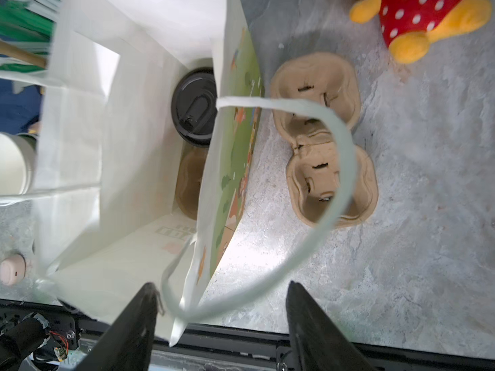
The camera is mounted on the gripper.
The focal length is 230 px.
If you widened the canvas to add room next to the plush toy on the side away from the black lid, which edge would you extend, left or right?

Right.

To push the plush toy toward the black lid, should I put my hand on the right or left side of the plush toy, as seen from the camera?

Right.

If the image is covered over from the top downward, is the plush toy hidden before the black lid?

Yes.

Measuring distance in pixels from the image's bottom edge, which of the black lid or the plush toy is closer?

The black lid.

